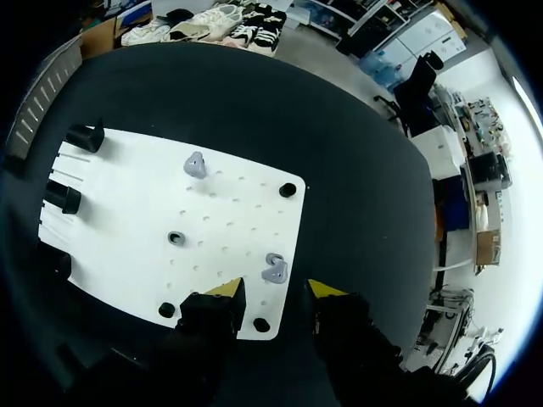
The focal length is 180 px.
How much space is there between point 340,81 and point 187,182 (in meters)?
2.06

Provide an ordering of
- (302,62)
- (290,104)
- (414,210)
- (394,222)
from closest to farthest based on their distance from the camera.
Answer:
(290,104), (394,222), (414,210), (302,62)

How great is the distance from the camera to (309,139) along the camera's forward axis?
190mm

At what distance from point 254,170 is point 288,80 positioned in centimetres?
15.5

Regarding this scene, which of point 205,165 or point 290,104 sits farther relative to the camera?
point 290,104

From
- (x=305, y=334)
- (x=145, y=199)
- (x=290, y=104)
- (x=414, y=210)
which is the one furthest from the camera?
(x=414, y=210)

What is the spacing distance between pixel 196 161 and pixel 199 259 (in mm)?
74

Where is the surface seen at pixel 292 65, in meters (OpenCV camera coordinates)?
(0.026, -0.227, 0.206)

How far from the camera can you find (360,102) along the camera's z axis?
0.811 ft

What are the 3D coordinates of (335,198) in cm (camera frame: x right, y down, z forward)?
(6.7, -1.6, 19.0)

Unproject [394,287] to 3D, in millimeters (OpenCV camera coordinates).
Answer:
(186, 115, 216)

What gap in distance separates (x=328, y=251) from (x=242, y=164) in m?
0.12

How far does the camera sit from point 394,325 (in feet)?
0.70

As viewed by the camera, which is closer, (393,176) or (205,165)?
(205,165)

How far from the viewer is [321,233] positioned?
7.00 inches

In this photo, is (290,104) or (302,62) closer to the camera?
(290,104)

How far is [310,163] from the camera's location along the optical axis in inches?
7.28

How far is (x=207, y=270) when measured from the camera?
12.9 cm

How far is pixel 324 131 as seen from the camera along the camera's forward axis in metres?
0.20

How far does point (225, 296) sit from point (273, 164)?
0.418ft

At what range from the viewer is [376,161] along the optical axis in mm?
230

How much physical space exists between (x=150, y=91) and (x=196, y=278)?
0.685ft

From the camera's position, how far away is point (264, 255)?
0.15 meters
